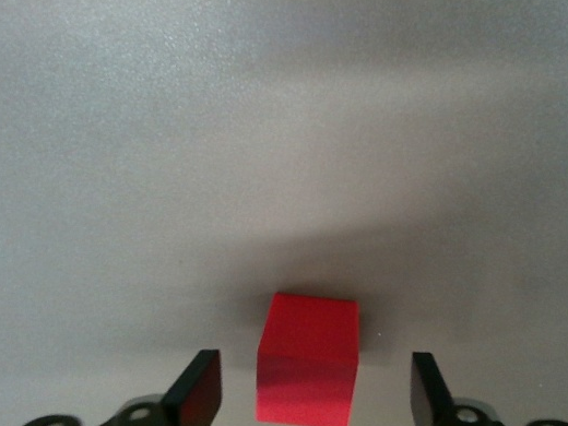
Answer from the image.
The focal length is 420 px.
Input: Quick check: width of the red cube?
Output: approx. 3.3 cm
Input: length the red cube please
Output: approx. 4.6 cm
